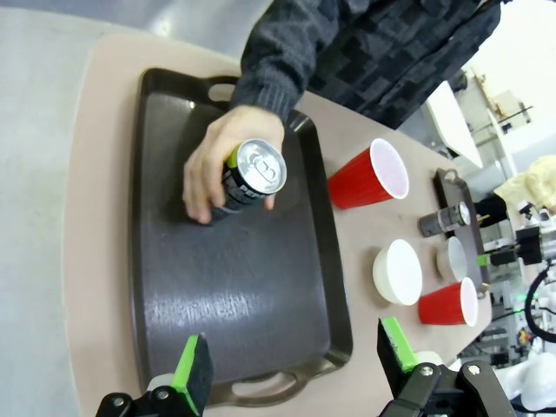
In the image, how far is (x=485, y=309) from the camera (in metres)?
0.88

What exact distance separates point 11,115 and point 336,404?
0.58 m

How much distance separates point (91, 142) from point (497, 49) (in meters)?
4.41

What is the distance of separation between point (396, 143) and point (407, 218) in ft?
0.66

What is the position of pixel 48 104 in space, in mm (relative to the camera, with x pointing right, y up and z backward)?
(-249, 124, -275)

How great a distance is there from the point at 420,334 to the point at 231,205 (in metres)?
0.51

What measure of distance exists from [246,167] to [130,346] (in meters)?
0.21

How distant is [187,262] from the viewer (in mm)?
334

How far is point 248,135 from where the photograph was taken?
12.48 inches

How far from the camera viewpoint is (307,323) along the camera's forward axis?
411mm

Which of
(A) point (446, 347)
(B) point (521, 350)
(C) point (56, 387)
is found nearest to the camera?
(C) point (56, 387)

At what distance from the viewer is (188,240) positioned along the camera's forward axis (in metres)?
0.34

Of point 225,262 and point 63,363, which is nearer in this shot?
point 63,363

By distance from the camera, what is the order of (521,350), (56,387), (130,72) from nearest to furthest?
(56,387)
(130,72)
(521,350)

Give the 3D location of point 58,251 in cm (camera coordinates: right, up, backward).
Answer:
(-20.8, -3.5, -25.8)

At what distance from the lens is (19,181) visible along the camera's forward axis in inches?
9.52

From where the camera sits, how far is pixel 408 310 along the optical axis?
56.4cm

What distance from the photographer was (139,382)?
26.2 centimetres

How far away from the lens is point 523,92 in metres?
2.68

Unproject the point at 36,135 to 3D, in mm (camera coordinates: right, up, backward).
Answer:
(-249, 85, -261)

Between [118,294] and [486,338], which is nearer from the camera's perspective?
[118,294]

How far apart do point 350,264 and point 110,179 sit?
37.5cm

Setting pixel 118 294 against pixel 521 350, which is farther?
pixel 521 350
